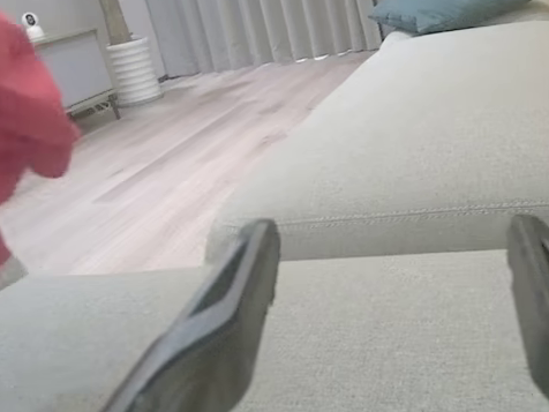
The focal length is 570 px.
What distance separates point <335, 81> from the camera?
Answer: Somewhere near 3008 millimeters.
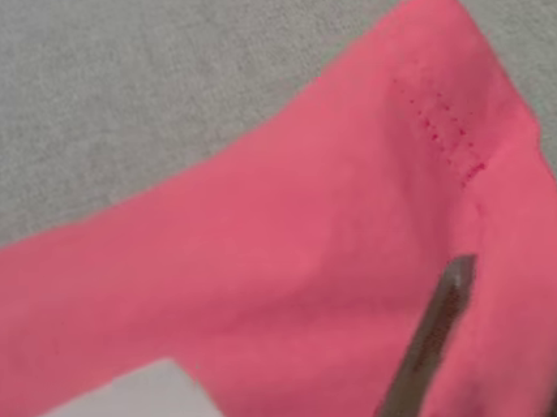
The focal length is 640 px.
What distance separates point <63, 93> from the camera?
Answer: Somewhere near 209 millimeters.
